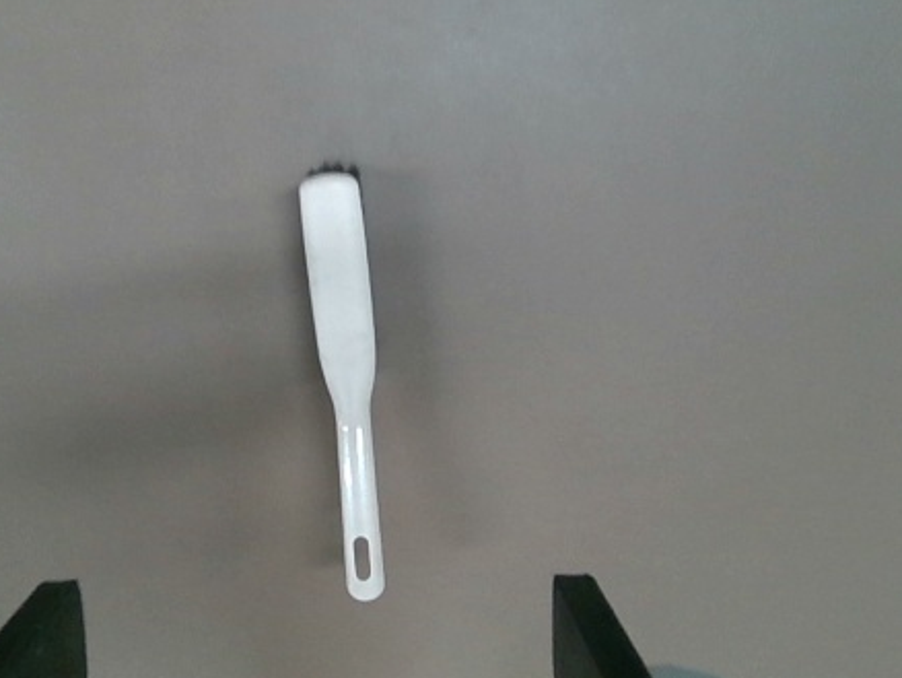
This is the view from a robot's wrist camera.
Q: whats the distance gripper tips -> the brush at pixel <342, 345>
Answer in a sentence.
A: Measured from the fingertips, the brush at pixel <342, 345> is 36.8 cm away.
